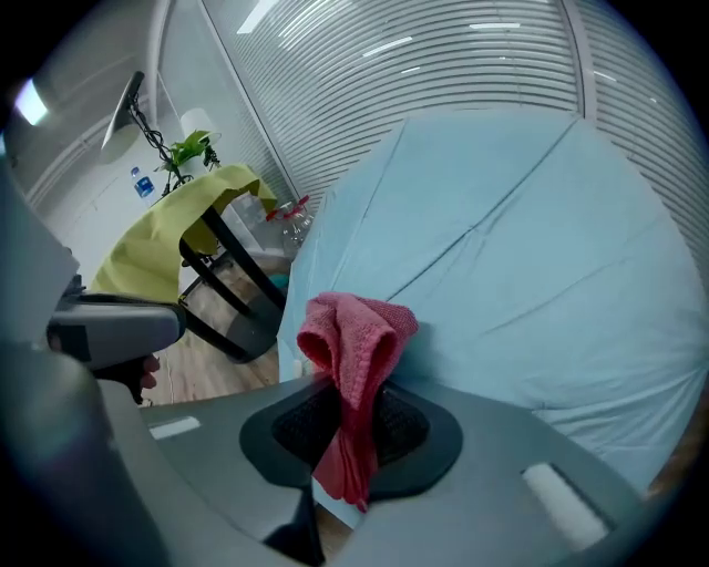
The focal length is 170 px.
Q1. Estimate how far from the lens the point at column 318, row 387 is. I need it in millimetres.
A1. 78

Q2. Guess how far the point at column 270, row 371 is from the lens. I need it in millimetres.
A2. 723

Q3. The point at column 459, row 322 — depth, in millimetres?
A3. 91

Q4. Please report the distance between the lens and the point at column 411, row 369. I need it in millimetres.
A4. 99

Q5. Give me the depth of the point at column 306, row 151. I need it in millimetres.
A5. 605

Q6. Taking 40 millimetres as the threshold, is the point at column 359, row 416 beyond it from the camera? Answer yes or no.
A6. Yes

